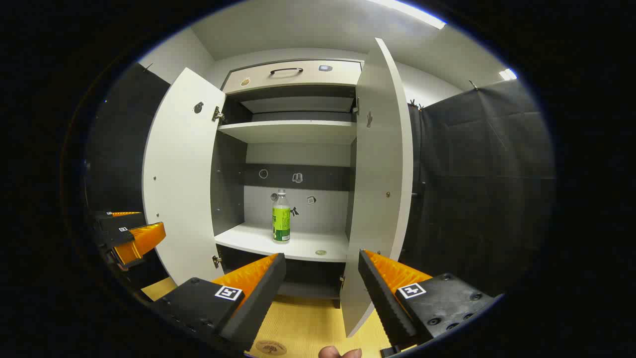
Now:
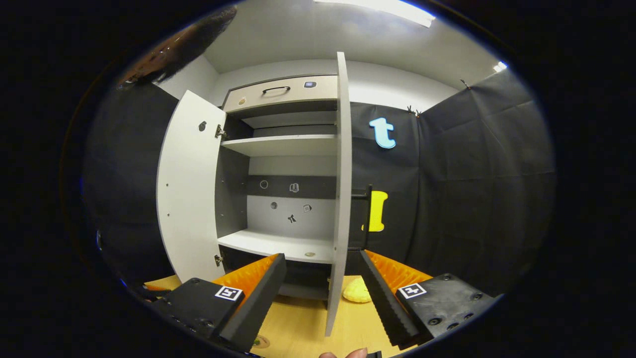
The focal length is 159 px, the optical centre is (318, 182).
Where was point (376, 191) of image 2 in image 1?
hidden
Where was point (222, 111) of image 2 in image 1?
[222, 92]
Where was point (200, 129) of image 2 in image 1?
[196, 111]
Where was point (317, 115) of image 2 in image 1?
[329, 101]
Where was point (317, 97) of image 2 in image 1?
[333, 81]
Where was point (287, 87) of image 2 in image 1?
[299, 69]
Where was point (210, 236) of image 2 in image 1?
[206, 234]
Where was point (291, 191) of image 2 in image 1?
[294, 181]
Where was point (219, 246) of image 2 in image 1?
[217, 246]
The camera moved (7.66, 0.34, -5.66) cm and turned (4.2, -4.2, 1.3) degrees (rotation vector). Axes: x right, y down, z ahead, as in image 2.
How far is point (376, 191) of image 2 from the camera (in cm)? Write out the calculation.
In image 1: hidden, so can't triangulate
Depth by eye: about 104.3 cm
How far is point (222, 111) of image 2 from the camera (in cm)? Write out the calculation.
In image 1: (222, 92)
Lens distortion: too large to triangulate
Depth by eye: about 51.3 cm
